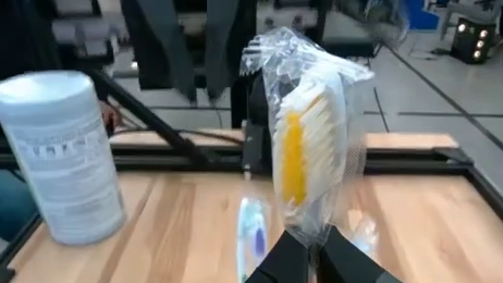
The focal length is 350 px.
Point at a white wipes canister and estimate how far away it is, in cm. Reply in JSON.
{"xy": [45, 101], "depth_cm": 38.8}
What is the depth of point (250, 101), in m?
0.586
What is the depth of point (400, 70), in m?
4.173
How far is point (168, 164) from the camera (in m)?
0.660
